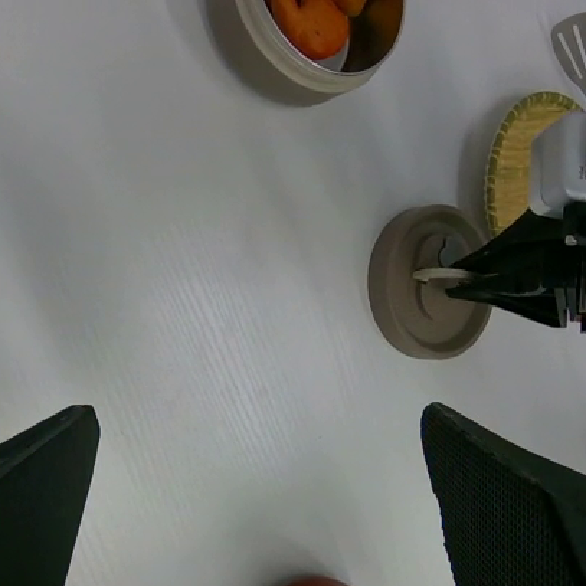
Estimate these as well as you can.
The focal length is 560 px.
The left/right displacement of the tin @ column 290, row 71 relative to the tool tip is 0.7 in to the right.
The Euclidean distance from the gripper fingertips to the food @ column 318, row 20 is 11.5 in.
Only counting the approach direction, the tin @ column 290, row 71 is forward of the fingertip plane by 9.6 in.
